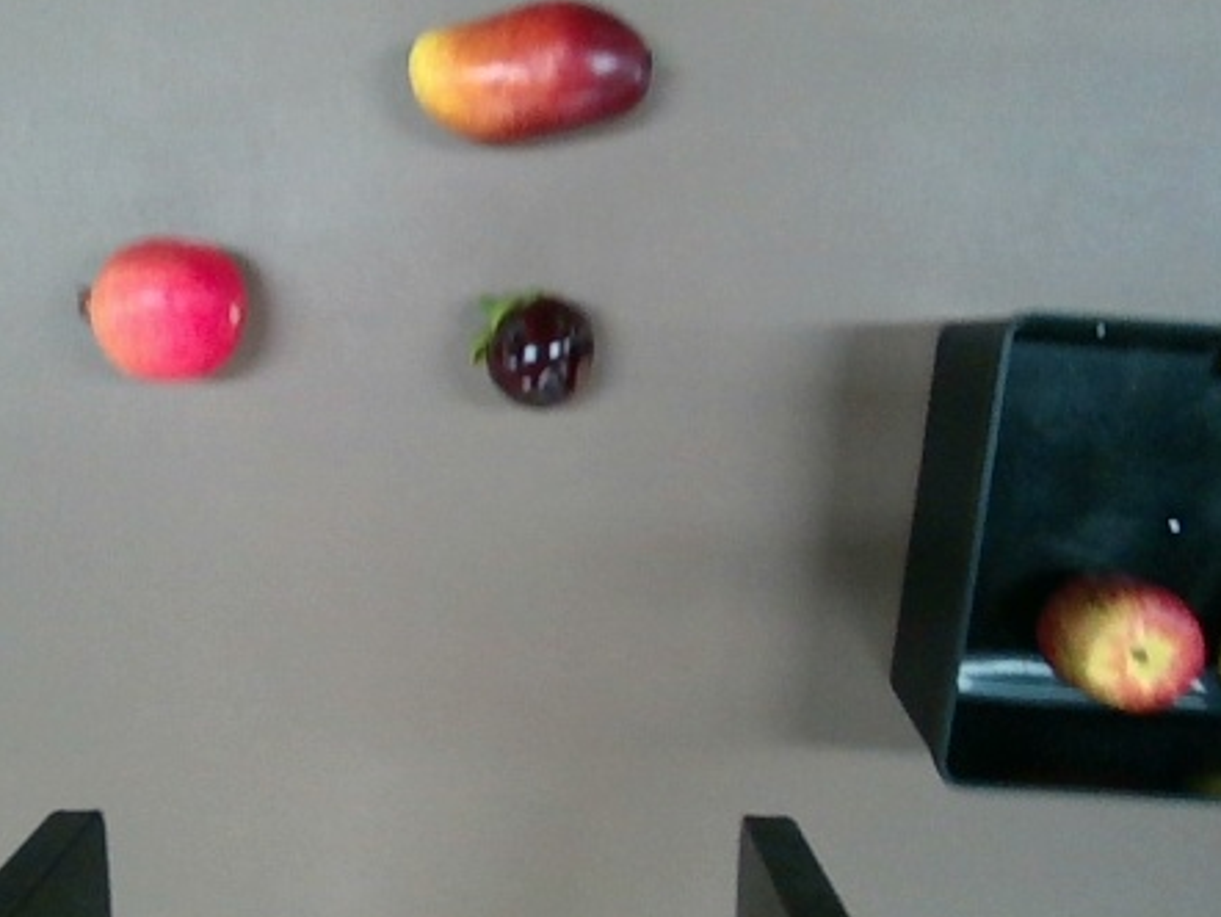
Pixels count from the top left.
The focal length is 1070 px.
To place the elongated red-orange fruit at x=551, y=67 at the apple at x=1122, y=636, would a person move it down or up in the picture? down
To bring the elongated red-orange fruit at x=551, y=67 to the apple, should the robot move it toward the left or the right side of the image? right
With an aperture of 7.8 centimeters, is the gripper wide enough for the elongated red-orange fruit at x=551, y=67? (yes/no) Yes
